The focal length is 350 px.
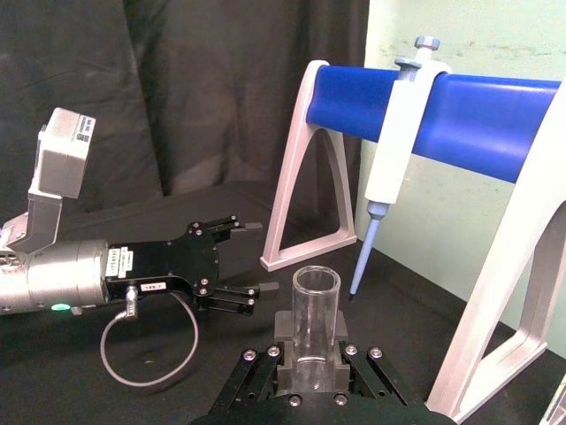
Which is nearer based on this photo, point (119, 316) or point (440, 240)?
point (119, 316)

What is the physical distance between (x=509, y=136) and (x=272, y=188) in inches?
22.10

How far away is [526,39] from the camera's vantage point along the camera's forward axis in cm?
55.6

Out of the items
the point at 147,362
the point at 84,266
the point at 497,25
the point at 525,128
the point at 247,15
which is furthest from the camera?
the point at 247,15

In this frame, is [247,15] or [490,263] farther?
[247,15]

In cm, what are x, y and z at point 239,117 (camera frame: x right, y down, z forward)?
(-9.3, -20.7, 75.2)

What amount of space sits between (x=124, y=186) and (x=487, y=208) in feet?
2.35

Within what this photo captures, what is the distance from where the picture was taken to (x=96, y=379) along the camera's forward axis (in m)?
0.34

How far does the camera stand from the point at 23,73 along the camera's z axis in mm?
546

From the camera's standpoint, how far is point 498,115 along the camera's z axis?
0.25m

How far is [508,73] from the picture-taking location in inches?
23.17

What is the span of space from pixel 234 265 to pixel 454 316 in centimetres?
29.7

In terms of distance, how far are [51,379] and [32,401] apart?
0.02m

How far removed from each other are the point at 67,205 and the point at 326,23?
0.61 metres

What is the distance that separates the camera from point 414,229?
0.84 metres

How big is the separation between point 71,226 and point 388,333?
0.56m

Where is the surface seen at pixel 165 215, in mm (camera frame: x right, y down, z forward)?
(-219, 5, 653)

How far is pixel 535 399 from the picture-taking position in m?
0.32

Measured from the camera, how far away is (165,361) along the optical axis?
14.04 inches

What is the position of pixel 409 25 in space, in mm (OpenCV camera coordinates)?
(261, -386, 709)

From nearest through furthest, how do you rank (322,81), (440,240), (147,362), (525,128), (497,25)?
(525,128) < (147,362) < (322,81) < (497,25) < (440,240)

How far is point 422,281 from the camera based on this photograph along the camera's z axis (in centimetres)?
48.2

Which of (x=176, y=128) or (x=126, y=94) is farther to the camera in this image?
(x=176, y=128)
